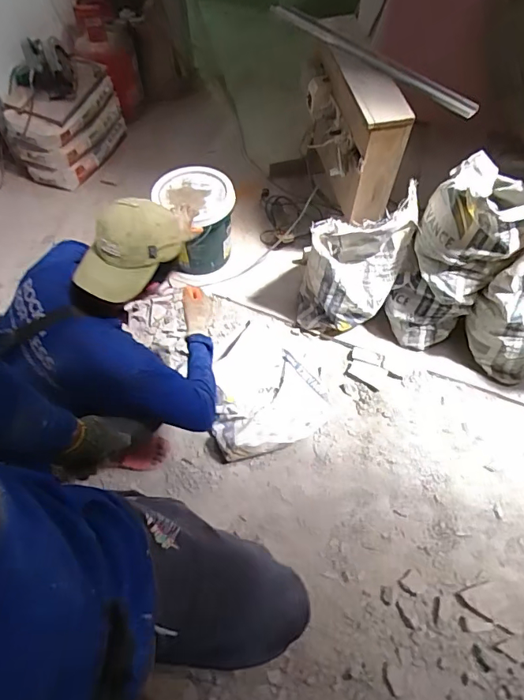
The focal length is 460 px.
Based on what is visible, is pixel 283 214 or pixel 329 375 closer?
pixel 329 375

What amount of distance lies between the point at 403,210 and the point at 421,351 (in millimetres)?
601

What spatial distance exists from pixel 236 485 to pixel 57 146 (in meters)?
1.824

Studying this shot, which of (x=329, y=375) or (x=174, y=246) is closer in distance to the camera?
(x=174, y=246)

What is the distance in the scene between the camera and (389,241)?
4.848 ft

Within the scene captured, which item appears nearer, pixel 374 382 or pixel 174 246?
pixel 174 246

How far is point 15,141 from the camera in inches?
85.59

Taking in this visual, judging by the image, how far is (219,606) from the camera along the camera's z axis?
62.8 centimetres

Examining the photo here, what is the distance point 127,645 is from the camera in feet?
1.407

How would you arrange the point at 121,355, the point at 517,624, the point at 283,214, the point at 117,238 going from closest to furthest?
the point at 117,238
the point at 121,355
the point at 517,624
the point at 283,214

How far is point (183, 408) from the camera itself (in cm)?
116.7

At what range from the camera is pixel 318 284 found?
164.9 centimetres

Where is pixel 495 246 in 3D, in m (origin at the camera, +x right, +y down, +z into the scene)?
(0.676, -0.303, 1.326)

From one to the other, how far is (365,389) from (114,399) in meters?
0.940

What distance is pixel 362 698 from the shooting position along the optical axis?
122.6 centimetres

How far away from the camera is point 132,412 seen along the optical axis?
1132mm

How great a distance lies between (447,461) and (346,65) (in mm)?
1402

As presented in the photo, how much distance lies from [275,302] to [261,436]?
2.085ft

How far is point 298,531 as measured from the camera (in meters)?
1.453

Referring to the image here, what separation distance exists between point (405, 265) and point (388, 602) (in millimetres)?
1035

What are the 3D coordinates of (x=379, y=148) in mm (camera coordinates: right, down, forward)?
(404, -691, 1540)

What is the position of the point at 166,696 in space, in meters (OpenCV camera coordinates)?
(-0.247, 0.883, 1.218)

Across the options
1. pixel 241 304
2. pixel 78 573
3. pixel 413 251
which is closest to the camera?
pixel 78 573
